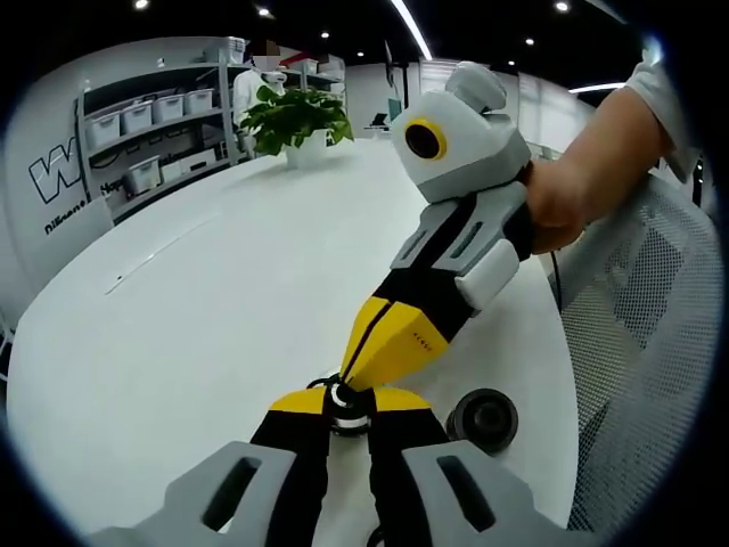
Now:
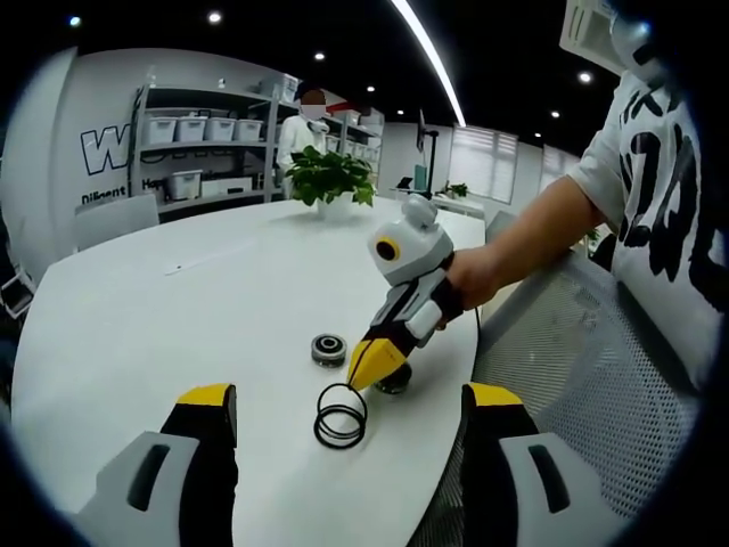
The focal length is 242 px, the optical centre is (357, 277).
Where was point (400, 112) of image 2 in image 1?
[360, 54]
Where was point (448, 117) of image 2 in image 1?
[412, 53]
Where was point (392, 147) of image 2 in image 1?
[358, 90]
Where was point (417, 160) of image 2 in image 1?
[389, 94]
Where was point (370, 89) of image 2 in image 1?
[325, 35]
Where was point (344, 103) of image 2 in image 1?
[299, 54]
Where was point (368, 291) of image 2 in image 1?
[382, 249]
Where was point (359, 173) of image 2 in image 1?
[330, 105]
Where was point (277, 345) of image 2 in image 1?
[254, 399]
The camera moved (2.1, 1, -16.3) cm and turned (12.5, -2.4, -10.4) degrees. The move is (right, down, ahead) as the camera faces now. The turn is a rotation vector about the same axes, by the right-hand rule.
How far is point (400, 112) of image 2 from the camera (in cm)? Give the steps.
In image 1: (360, 54)
Lens distortion: too large to triangulate
Depth ~ 445.3 cm
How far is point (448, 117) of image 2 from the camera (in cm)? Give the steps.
In image 1: (412, 53)
Lens distortion: too large to triangulate
Depth ~ 433.8 cm
